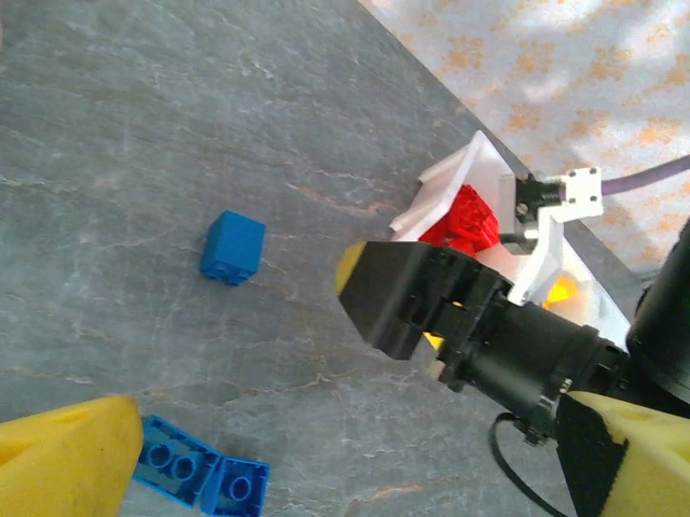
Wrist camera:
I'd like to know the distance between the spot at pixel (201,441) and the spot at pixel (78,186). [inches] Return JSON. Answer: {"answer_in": 7.2}
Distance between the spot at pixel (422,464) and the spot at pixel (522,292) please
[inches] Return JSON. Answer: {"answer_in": 8.9}
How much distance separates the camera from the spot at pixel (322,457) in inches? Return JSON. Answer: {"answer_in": 12.5}
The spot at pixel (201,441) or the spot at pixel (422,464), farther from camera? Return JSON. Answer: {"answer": "spot at pixel (422,464)"}
